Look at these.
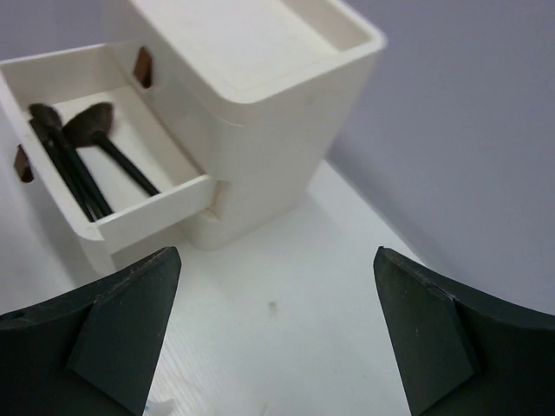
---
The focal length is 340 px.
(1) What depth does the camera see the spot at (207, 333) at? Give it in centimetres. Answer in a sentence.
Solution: The spot at (207, 333) appears at a camera distance of 39.9 centimetres.
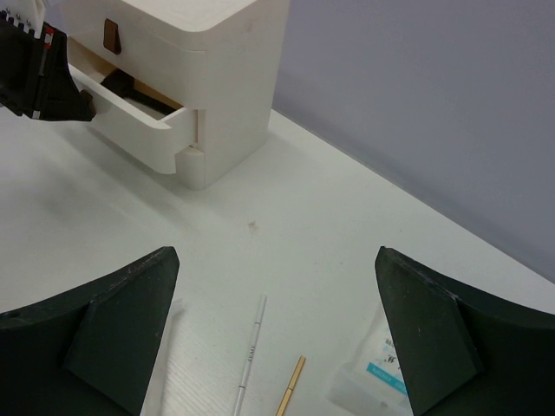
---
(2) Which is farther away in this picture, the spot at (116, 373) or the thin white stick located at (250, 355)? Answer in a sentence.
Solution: Of the spot at (116, 373) and the thin white stick located at (250, 355), the one sitting further away is the thin white stick located at (250, 355).
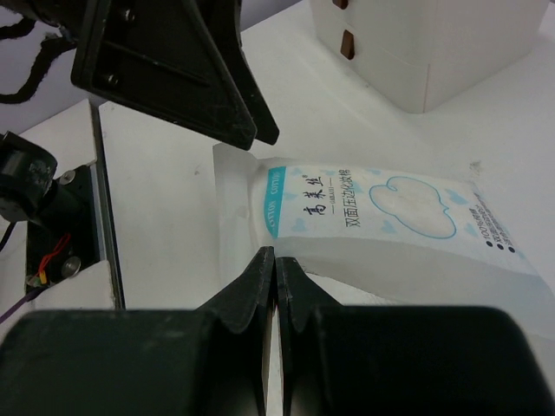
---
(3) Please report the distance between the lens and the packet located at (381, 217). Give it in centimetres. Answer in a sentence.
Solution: Looking through the camera, the packet located at (381, 217) is about 15.7 centimetres away.
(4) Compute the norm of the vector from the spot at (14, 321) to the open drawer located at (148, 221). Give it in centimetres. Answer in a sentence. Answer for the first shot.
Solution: The distance of the spot at (14, 321) from the open drawer located at (148, 221) is about 27.3 centimetres.
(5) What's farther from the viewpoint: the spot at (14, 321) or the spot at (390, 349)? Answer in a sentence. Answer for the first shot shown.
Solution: Of the spot at (14, 321) and the spot at (390, 349), the one with the larger depth is the spot at (390, 349).
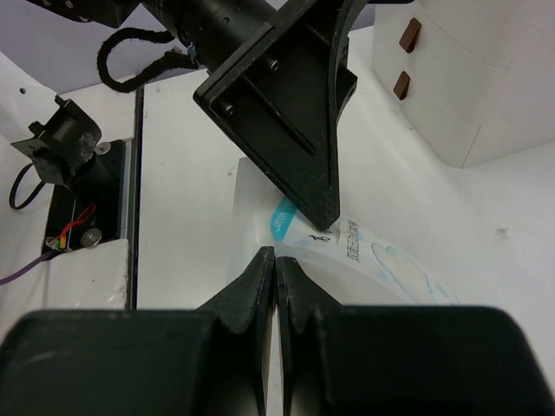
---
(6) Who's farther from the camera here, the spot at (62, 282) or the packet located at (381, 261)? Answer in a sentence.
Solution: Between the spot at (62, 282) and the packet located at (381, 261), the more distant from the lens is the spot at (62, 282).
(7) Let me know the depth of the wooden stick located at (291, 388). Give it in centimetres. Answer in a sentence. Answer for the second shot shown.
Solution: The wooden stick located at (291, 388) is at a depth of 37.4 centimetres.
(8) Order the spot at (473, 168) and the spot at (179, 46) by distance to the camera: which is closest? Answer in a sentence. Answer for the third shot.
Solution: For the spot at (473, 168) versus the spot at (179, 46), closer to the camera is the spot at (179, 46).
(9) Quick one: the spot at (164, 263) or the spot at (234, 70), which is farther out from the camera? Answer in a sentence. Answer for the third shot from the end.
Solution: Between the spot at (164, 263) and the spot at (234, 70), the one that lies farther from the camera is the spot at (234, 70).
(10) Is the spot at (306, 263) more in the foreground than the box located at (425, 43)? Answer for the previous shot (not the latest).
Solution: yep
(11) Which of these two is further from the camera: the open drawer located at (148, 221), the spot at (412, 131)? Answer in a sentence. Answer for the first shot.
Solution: Of the two, the open drawer located at (148, 221) and the spot at (412, 131), the farther is the spot at (412, 131).
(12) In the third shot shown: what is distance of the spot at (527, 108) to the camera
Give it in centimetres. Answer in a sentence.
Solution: Looking through the camera, the spot at (527, 108) is about 40.0 centimetres away.
